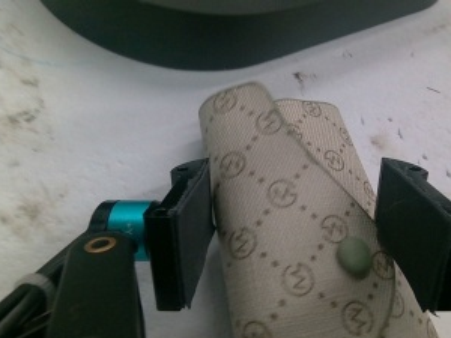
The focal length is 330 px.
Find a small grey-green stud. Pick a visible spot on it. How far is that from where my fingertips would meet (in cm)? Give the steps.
Where the fingertips would meet: at (294, 201), depth ≈ 11.4 cm
Small grey-green stud: at (355, 257), depth ≈ 8.8 cm
Forward = object depth - fingertip depth = 8.8 - 11.4 = -2.6 cm
Right of the fingertips ≈ 1.4 cm
Down from the fingertips ≈ 1.3 cm
Straight-line distance = √(forward² + right² + down²) = √((-2.6)² + 1.4² + 1.3²) = 3.2 cm
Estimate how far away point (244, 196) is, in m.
0.096
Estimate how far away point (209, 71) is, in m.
0.152
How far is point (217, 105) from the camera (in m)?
0.114
